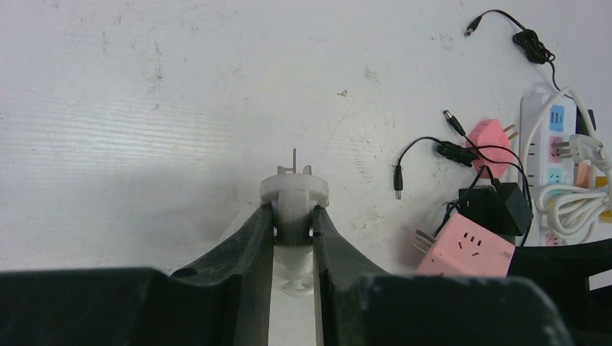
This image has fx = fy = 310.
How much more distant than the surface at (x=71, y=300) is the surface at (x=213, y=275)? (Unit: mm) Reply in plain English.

The extra depth of the surface at (x=213, y=275) over the surface at (x=71, y=300) is 39 mm.

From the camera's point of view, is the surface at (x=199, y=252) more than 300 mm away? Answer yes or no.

No

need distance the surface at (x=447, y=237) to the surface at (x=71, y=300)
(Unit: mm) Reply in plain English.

The Euclidean distance from the surface at (x=447, y=237) to the surface at (x=71, y=300) measures 289 mm.

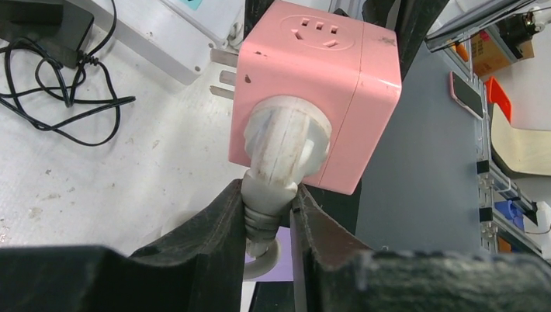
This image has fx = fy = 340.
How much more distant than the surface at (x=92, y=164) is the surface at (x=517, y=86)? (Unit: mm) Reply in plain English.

The extra depth of the surface at (x=517, y=86) over the surface at (x=92, y=164) is 1963 mm.

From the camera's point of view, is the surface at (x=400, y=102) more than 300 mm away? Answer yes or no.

Yes

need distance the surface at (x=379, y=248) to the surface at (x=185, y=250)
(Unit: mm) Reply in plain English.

The Euclidean distance from the surface at (x=379, y=248) to the surface at (x=185, y=250) measures 467 mm.

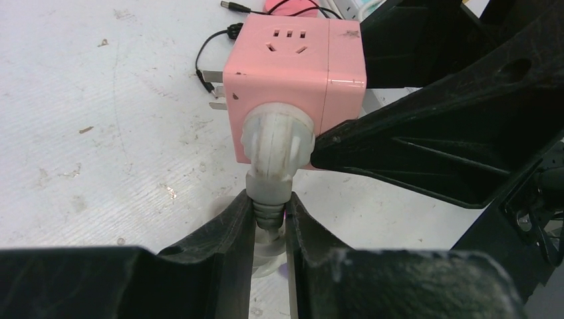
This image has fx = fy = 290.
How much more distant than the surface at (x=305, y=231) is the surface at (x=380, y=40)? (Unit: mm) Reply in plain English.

The extra depth of the surface at (x=380, y=40) over the surface at (x=305, y=231) is 72 mm.

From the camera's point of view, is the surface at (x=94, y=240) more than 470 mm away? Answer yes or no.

No

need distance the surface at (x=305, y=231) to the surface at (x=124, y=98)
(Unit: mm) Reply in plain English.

The Euclidean distance from the surface at (x=305, y=231) to the surface at (x=124, y=98) measures 268 mm.

